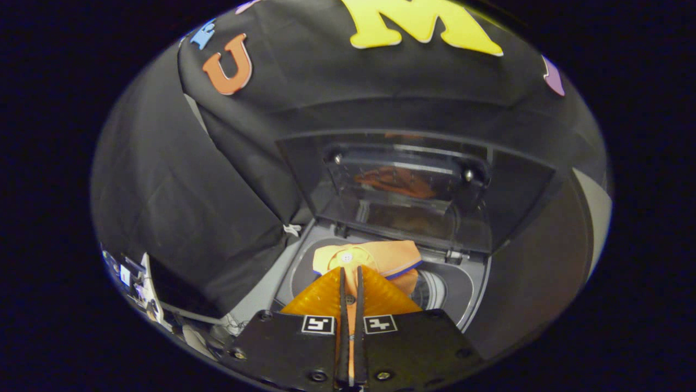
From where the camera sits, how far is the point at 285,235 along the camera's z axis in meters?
1.26

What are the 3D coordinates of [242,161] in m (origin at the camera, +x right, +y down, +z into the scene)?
(-0.559, -0.215, 0.817)

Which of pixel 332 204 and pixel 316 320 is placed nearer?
pixel 316 320

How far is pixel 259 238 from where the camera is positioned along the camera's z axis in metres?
1.09

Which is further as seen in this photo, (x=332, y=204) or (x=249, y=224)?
(x=249, y=224)

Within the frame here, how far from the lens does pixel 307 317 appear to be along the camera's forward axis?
0.216 ft

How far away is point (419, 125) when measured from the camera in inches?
16.20

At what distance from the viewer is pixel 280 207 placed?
43.58 inches

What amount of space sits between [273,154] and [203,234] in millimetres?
669

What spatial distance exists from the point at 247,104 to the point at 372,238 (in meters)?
0.69

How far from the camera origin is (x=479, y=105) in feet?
0.97

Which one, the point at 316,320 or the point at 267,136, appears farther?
the point at 267,136

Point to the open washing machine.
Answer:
(469, 294)

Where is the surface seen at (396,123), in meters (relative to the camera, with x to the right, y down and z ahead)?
(0.129, -0.224, 0.432)

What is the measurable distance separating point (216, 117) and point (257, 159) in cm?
35.3

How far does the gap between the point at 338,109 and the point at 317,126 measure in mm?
111

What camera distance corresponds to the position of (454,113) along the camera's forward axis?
345mm

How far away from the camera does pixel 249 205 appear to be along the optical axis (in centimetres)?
96.0
